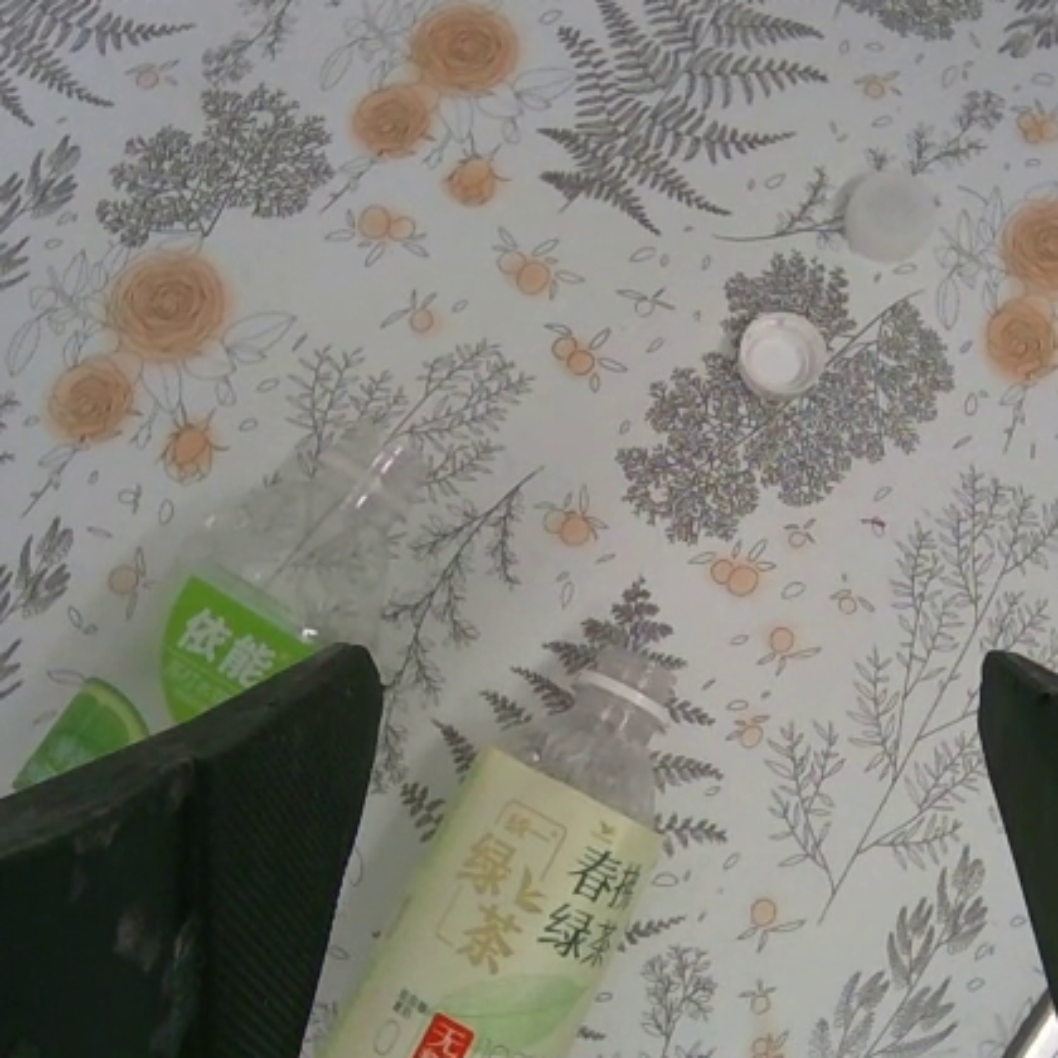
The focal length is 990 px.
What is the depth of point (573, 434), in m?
0.35
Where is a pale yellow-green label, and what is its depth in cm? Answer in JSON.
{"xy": [500, 933], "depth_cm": 25.9}
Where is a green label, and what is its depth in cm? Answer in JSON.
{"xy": [243, 648], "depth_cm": 26.9}
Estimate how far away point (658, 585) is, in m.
0.34
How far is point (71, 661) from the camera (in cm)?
31.8
